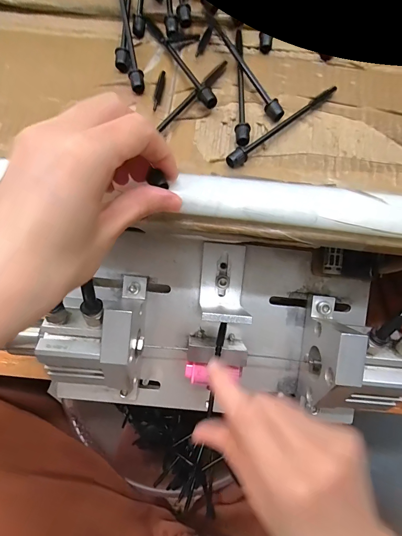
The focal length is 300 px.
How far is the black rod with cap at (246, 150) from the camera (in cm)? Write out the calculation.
Opposite edges: (229, 167), (334, 86)
True size ~ 9.3 cm
Apparent size = sqrt((334 - 229)**2 + (167 - 86)**2) = 133 px
Distance from the camera = focal length * true size / apparent size = 300 * 9.3 / 133 = 21.0 cm
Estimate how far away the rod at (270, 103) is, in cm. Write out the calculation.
Opposite edges: (202, 0), (279, 119)
True size ~ 10.5 cm
Apparent size = sqrt((279 - 202)**2 + (119 - 0)**2) = 142 px
Distance from the camera = focal length * true size / apparent size = 300 * 10.5 / 142 = 22.2 cm
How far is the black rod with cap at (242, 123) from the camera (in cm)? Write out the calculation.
Opposite edges: (240, 29), (239, 146)
True size ~ 8.6 cm
Apparent size = sqrt((240 - 239)**2 + (146 - 29)**2) = 117 px
Distance from the camera = focal length * true size / apparent size = 300 * 8.6 / 117 = 22.1 cm
